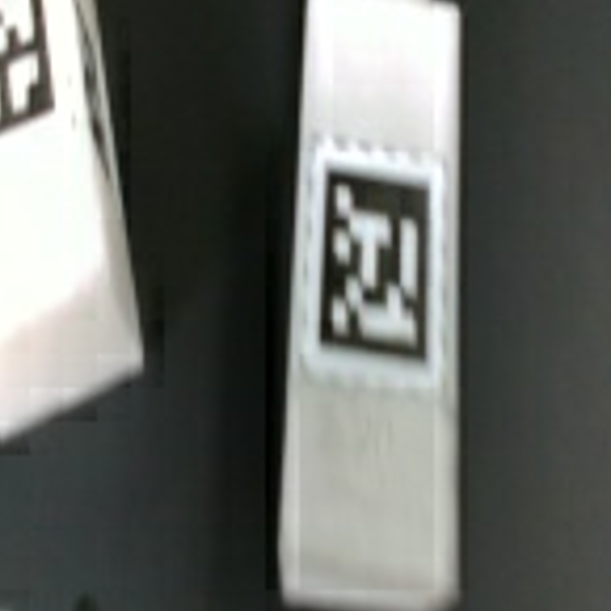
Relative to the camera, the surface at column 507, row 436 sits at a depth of 14.5 cm.
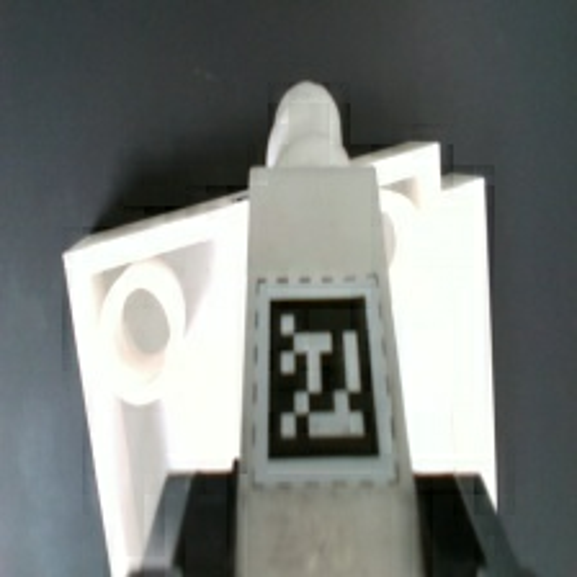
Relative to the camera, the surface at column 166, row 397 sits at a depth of 20.6 cm.
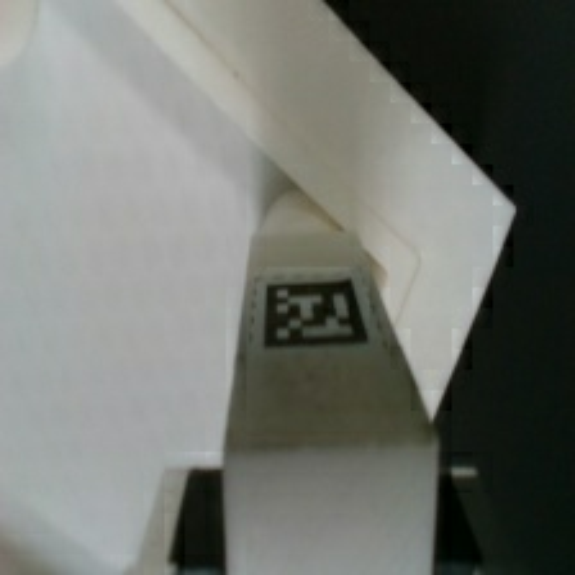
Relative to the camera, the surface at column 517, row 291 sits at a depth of 15.3 cm.
